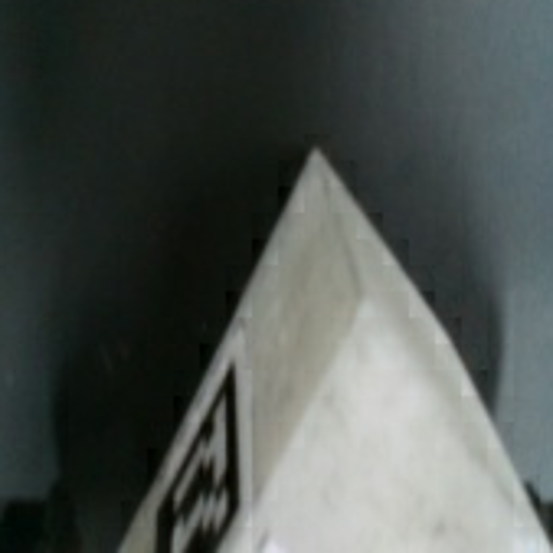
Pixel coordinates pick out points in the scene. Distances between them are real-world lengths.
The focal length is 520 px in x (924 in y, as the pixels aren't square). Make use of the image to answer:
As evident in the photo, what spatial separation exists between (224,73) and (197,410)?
0.03 meters

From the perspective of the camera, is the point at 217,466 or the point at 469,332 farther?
the point at 469,332

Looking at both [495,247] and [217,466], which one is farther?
[495,247]

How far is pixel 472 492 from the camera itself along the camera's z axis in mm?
61

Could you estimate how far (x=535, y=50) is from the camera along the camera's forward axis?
0.08 m

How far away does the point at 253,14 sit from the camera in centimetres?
7.3

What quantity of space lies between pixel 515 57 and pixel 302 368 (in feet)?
0.14

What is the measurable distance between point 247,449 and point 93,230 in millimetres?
32

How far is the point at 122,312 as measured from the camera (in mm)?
81

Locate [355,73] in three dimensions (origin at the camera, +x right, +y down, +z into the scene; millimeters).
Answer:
(12, -17, 76)

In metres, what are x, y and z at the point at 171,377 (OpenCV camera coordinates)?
(-0.017, 0.009, 0.084)

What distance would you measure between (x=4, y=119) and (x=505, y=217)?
76 mm

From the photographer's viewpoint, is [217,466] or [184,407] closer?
[217,466]

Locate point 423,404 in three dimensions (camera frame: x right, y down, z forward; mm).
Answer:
(16, 8, 58)

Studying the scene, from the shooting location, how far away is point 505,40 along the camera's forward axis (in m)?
0.08

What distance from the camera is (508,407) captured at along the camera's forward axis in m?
0.09

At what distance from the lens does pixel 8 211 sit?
0.07m

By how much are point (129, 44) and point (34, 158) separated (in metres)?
0.02

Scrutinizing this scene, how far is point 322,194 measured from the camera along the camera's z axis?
69 millimetres

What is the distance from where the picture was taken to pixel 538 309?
8.8cm

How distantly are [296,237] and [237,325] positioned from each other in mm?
15
